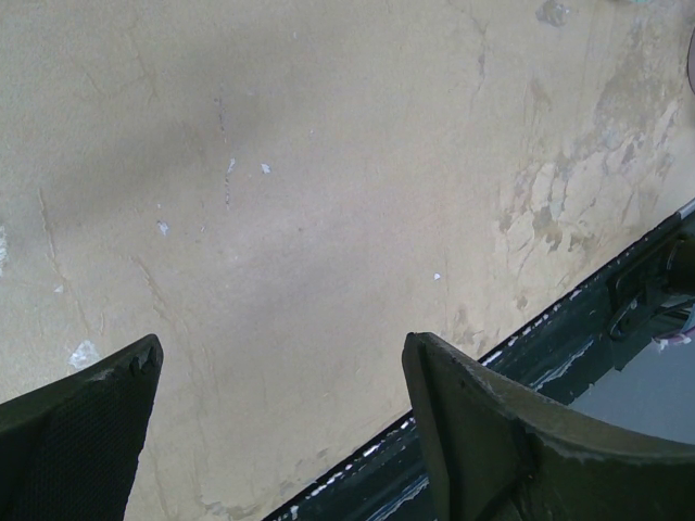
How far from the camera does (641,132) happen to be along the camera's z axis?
0.469 metres

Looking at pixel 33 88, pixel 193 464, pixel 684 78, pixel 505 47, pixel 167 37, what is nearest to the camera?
pixel 33 88

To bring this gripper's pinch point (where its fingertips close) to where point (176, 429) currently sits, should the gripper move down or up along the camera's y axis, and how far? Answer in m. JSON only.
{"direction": "down", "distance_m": 0.082}

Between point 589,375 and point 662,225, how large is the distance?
179mm

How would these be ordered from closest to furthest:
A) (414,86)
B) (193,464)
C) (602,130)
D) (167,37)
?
(167,37)
(193,464)
(414,86)
(602,130)

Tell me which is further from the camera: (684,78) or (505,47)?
(684,78)

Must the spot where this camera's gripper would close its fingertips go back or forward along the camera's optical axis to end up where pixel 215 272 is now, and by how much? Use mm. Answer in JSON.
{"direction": "forward", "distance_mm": 136}

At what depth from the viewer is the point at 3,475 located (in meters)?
0.069

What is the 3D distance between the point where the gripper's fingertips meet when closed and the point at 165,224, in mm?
152

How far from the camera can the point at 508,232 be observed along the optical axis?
40.5 cm

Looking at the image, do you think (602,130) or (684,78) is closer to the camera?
(602,130)

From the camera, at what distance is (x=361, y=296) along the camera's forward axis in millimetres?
342

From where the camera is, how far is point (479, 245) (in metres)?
0.391

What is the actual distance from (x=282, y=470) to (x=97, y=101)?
0.892 ft

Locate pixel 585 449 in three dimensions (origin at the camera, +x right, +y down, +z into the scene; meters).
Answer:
(0.032, 0.025, 0.064)

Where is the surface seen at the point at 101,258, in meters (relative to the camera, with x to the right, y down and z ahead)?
(-0.136, -0.001, 0.249)

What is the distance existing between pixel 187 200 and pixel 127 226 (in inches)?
1.43

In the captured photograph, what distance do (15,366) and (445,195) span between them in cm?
30.1

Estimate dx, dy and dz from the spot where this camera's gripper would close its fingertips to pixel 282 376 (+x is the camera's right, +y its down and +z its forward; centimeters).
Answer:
(-2.8, 5.4, 17.5)

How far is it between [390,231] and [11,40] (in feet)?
0.809

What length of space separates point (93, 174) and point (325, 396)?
21.6 centimetres

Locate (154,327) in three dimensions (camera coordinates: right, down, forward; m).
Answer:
(-0.115, 0.040, 0.271)

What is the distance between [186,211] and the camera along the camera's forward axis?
0.267 meters

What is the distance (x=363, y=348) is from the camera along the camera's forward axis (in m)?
0.352

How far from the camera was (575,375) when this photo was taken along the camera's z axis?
48.2 cm

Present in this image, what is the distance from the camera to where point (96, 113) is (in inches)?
9.21

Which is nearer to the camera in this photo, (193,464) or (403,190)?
(193,464)
